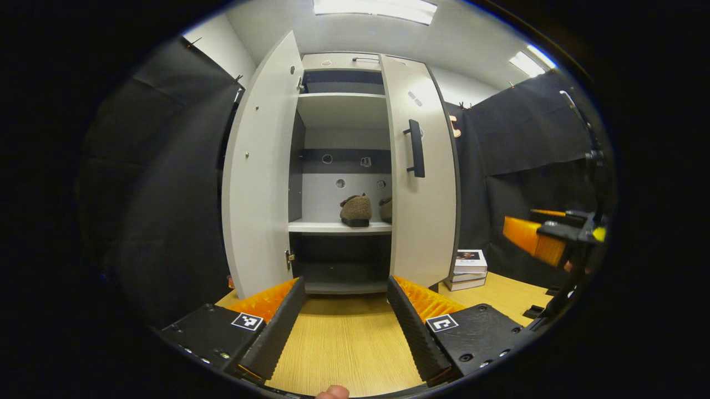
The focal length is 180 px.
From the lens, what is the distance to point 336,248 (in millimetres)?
688

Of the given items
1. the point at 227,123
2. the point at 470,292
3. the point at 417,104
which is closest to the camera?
the point at 417,104

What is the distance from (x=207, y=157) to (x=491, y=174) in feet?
5.685

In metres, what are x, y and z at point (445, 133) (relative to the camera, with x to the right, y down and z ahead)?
(0.251, -0.213, 0.401)

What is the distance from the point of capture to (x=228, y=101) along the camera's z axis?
2.443 feet

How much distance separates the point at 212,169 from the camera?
2.256 feet

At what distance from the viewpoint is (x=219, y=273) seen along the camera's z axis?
0.658 metres

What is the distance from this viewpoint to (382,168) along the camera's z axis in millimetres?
707

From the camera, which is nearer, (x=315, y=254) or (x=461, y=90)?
(x=315, y=254)

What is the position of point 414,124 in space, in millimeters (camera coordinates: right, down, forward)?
(128, -185, 322)

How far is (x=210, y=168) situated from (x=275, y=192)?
2.137ft

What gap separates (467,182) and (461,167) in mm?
119

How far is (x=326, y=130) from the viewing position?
2.234ft

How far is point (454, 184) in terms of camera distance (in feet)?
1.313

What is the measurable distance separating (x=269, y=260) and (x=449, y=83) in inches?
70.87

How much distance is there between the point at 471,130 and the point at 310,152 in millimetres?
1172

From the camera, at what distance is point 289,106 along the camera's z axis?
405mm

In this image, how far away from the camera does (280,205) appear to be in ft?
1.333

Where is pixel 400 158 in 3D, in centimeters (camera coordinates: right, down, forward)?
(8.8, -9.1, 30.9)

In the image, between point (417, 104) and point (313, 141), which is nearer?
point (417, 104)

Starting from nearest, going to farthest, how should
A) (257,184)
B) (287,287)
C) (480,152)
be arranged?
1. (287,287)
2. (257,184)
3. (480,152)

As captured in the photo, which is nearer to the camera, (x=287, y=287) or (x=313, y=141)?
(x=287, y=287)

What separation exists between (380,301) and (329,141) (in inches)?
28.56
